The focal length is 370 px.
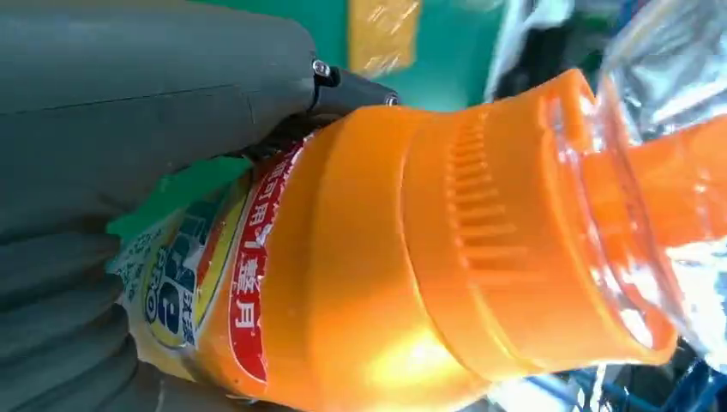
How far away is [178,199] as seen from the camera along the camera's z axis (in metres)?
0.269

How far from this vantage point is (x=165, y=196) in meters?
0.261
